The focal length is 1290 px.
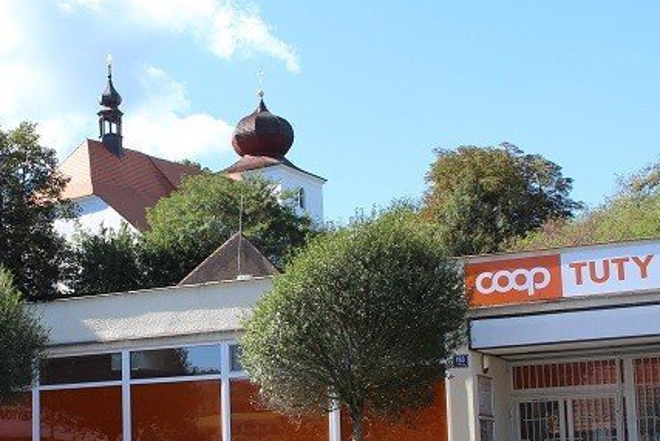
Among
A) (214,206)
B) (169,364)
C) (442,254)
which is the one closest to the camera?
(442,254)

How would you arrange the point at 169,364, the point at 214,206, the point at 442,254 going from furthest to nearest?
the point at 214,206, the point at 169,364, the point at 442,254

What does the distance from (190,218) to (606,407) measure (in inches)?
1468

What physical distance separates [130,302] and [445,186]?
3474 cm

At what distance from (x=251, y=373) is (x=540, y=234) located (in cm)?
3517

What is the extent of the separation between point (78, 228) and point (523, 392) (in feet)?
125

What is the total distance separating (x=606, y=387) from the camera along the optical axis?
20.3m

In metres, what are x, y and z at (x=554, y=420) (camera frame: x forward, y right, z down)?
(20.58, 3.46, 3.12)

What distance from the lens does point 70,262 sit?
4972cm

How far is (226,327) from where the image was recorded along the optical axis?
68.8ft

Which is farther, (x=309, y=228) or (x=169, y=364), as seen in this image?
(x=309, y=228)

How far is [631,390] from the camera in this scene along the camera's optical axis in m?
20.0

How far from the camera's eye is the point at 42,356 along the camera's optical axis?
2164 centimetres

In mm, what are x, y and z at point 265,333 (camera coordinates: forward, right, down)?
(17175, -867, 1507)

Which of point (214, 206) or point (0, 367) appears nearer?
point (0, 367)

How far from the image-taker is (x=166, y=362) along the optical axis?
2149cm

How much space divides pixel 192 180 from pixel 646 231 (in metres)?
21.4

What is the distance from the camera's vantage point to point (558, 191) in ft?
184

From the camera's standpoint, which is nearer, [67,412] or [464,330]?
[464,330]

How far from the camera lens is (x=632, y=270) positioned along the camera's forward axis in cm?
1904

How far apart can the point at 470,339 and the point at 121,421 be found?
6395 millimetres

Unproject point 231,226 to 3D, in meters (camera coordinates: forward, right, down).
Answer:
(55.32, -4.25, 0.26)

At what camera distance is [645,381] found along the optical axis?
787 inches
